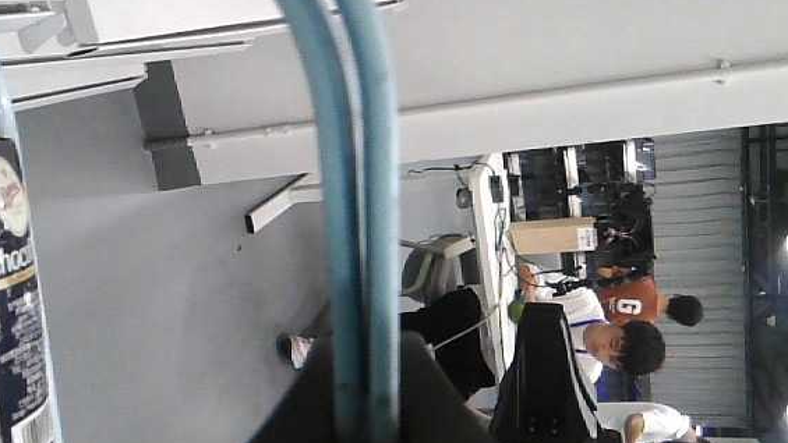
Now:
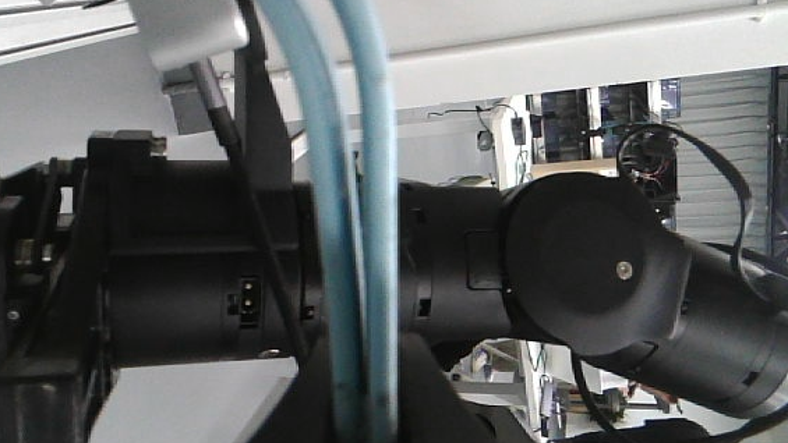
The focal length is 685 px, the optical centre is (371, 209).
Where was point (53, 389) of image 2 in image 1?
moved
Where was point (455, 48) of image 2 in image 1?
[433, 107]
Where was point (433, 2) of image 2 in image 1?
[411, 63]
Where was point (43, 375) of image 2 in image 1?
moved
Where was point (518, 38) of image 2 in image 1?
[493, 98]
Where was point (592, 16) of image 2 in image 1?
[564, 77]
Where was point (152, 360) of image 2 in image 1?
moved
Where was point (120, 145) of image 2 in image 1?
moved
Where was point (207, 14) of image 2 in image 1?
moved
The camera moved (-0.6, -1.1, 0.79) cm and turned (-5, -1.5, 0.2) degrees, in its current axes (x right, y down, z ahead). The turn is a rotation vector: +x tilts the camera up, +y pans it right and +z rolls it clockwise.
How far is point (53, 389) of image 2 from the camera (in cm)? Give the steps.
In image 1: it moved, so can't triangulate
Estimated depth ≈ 16.4 cm
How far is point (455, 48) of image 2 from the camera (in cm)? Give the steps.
In image 1: (433, 107)
Lens distortion: small
With the camera's turn undone = (433, 107) rotated by (5, 1.5, -0.2) degrees = (452, 44)
Disparity in y = 44 - 48 = -4 px, too small to triangulate
Estimated depth ≈ 140.8 cm
